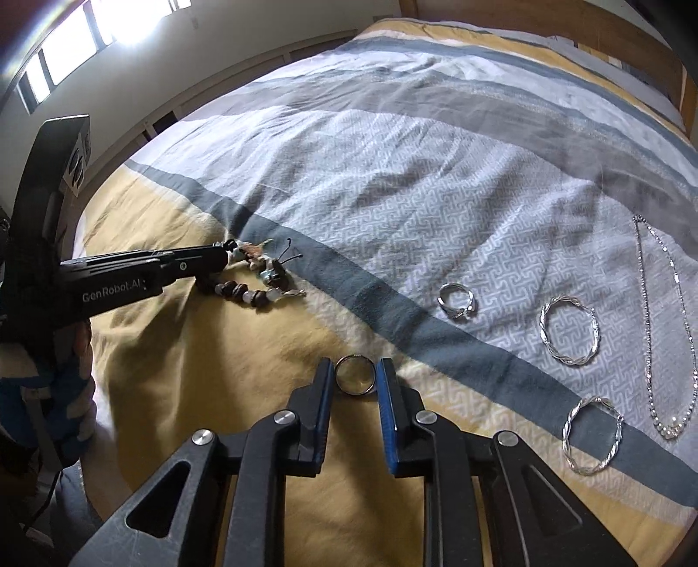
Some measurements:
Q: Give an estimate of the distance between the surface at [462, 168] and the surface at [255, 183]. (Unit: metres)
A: Around 0.172 metres.
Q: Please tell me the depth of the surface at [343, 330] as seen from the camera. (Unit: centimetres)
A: Around 12.9 centimetres.
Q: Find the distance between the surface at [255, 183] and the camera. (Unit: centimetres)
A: Around 20.9 centimetres.
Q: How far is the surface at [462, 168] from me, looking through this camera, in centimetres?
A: Around 17.6 centimetres.
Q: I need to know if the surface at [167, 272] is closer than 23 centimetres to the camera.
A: Yep.
